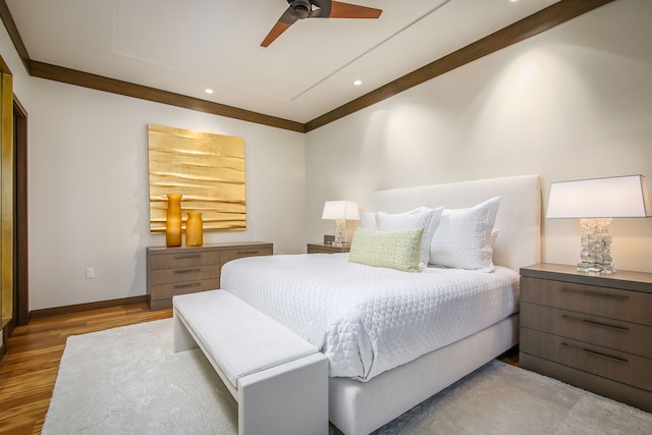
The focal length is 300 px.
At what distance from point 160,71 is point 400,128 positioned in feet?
8.94

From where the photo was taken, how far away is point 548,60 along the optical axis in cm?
234

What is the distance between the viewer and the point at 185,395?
5.56 feet

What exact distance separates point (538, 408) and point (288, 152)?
4.29m

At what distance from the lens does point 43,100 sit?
3137 millimetres

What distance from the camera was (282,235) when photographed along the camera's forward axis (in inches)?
191

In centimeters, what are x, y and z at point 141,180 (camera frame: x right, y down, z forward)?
(-222, -44, 366)

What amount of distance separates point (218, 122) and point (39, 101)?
6.01ft

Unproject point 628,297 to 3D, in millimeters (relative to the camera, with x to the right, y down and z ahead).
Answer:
(1589, 423, 1602)

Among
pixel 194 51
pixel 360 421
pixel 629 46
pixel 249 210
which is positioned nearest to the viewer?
pixel 360 421

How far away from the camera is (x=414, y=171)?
337 centimetres

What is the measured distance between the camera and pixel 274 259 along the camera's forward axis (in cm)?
268

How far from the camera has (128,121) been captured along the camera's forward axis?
3.59 metres

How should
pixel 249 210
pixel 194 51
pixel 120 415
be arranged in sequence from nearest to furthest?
pixel 120 415 < pixel 194 51 < pixel 249 210

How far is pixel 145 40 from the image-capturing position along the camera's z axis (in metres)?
2.71

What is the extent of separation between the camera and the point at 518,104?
253 cm

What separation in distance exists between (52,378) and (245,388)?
169 centimetres

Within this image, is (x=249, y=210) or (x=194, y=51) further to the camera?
(x=249, y=210)

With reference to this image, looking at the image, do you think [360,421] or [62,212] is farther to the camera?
[62,212]

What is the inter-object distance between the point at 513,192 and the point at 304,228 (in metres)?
3.27

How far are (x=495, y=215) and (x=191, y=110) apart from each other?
3.78m

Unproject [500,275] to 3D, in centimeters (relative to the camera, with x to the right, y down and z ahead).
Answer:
(122, 41, 212)

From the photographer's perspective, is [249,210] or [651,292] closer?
[651,292]
